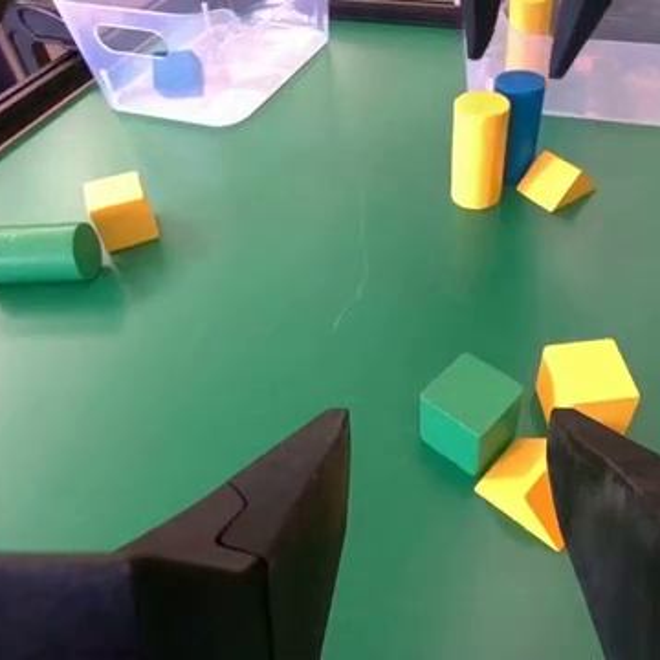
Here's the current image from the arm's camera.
### how much up/down does the arm need to go, in the gripper's frame, to face the small yellow wedge block near (552, 180) straight on
Reply in plain English.
In the eye-in-hand camera, the up/down gap between the gripper's aim and the small yellow wedge block near (552, 180) is 2.2 cm up.

### how much up/down does the arm need to go, in the gripper's frame, to face the upright blue cylinder block near (519, 112) straight on
Reply in plain English.
In the eye-in-hand camera, the up/down gap between the gripper's aim and the upright blue cylinder block near (519, 112) is 6.0 cm up.

### how much up/down does the arm need to go, in the gripper's frame, to face the upright yellow cylinder block near (479, 149) straight on
Reply in plain English.
In the eye-in-hand camera, the up/down gap between the gripper's aim and the upright yellow cylinder block near (479, 149) is 4.0 cm up.

### Where does the upright yellow cylinder block near (479, 149) sit laterally compared with the fingertips? Reply in plain English.
The side offset from the fingertips to the upright yellow cylinder block near (479, 149) works out to 3.1 cm right.

### How big is the sideways gap from the hand to the yellow cube near (587, 384), and which way? Reply in plain English.
For the fingers to line up with the yellow cube near (587, 384), the hand should shift 6.1 cm right.

### In the left-right direction, how far is the green cube near (470, 411) from the fingers? Reply in plain English.
Laterally, the green cube near (470, 411) lies away from the gripper tips by 1.5 cm right.

